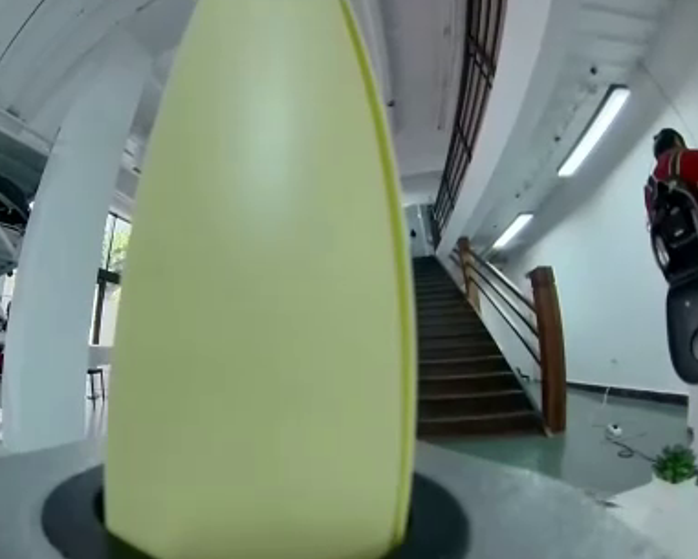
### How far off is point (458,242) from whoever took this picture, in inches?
178.0 in

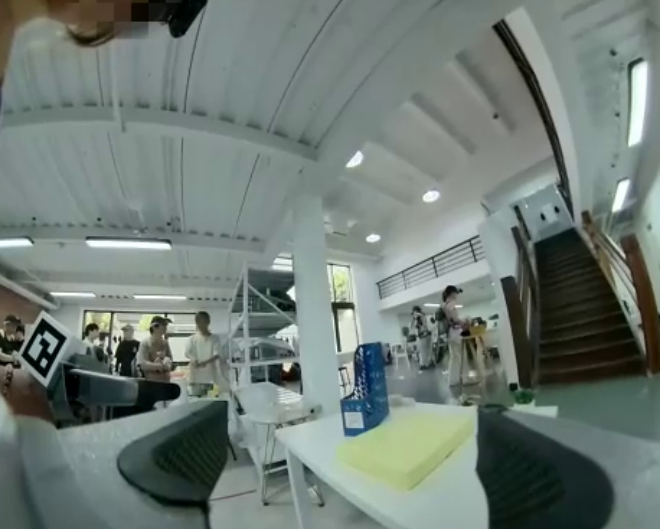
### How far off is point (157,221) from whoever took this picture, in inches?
105.9 in

